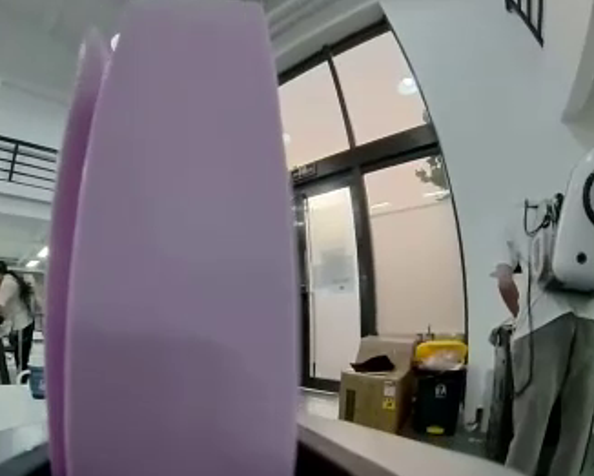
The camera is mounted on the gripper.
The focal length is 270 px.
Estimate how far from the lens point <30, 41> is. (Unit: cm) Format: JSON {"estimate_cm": 283}
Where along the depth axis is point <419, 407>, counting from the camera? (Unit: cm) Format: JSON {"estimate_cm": 202}
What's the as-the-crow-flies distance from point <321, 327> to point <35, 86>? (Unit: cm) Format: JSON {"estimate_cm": 599}
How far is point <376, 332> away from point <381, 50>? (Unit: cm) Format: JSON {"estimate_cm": 337}
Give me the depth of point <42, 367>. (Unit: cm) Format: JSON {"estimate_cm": 43}
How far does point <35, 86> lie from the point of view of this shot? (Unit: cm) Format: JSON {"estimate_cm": 307}
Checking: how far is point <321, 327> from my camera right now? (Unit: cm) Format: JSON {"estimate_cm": 323}
